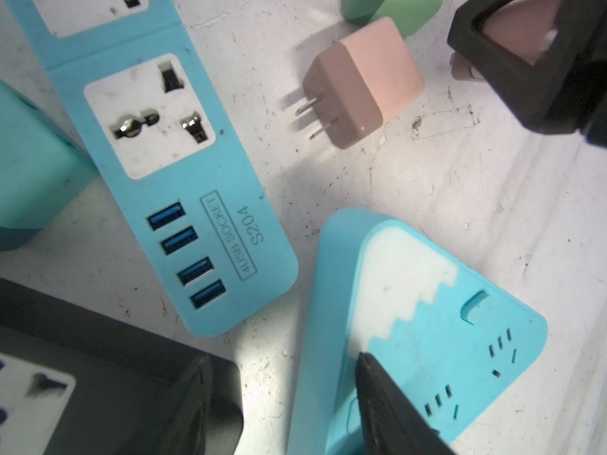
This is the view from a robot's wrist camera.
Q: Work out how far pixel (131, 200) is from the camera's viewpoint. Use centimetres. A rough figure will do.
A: Roughly 9 centimetres.
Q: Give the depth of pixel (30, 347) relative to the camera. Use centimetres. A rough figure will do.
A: About 8 centimetres.
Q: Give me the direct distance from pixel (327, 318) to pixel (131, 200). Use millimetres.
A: Straight line: 85 millimetres.
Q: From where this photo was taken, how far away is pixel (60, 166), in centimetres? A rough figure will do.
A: Roughly 8 centimetres.
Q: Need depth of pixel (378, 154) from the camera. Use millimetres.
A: That's 152 millimetres.
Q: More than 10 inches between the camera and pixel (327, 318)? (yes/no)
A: No
